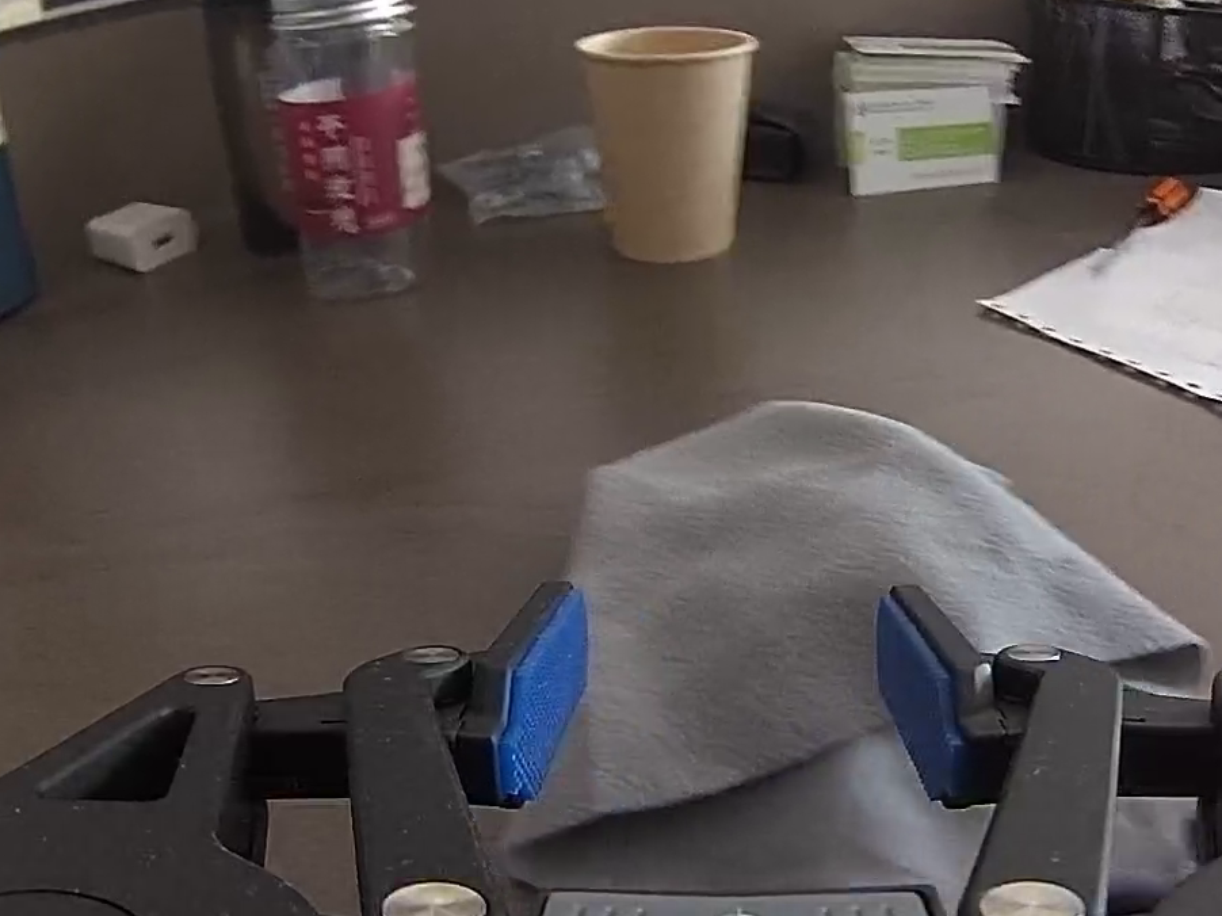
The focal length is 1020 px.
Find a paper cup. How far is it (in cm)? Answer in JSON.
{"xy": [668, 140], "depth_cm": 41.2}
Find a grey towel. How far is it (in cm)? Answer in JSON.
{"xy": [783, 539], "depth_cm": 21.2}
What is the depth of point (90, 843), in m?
0.059
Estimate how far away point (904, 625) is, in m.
0.127
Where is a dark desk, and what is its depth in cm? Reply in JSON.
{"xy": [201, 499], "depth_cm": 27.7}
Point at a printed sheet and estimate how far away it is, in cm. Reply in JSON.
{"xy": [1217, 302], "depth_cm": 39.4}
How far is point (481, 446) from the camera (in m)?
0.308
